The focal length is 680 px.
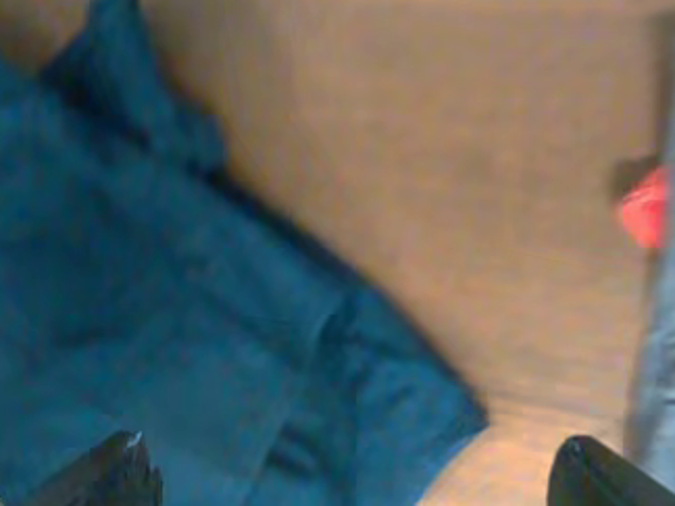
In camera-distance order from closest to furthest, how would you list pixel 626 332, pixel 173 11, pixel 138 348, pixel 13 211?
pixel 626 332
pixel 138 348
pixel 13 211
pixel 173 11

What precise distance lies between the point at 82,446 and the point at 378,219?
0.24m

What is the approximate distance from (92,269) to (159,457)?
132 millimetres

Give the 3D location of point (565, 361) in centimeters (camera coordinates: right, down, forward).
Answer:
(14.2, 6.7, 41.9)

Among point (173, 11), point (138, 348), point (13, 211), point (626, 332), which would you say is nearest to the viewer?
point (626, 332)

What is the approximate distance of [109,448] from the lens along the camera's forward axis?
0.09m

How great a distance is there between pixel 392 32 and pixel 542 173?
0.15 meters

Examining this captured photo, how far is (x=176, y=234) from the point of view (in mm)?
456

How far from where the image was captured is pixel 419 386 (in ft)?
1.40

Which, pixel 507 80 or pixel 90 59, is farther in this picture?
pixel 90 59

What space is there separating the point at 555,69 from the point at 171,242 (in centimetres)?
28.3

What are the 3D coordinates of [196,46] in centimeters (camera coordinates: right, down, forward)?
(-11.0, -16.2, 52.6)

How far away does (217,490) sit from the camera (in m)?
0.43

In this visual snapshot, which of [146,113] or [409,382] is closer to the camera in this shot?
[409,382]

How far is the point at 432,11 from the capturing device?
47.6 centimetres

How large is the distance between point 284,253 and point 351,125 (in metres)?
0.11

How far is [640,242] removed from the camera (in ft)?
1.37

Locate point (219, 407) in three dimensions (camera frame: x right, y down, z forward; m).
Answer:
(-0.073, 0.096, 0.431)

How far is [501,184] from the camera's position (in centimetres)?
44.6

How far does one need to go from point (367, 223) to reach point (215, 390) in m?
0.15

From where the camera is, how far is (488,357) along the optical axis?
43.3 centimetres

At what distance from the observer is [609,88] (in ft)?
1.43
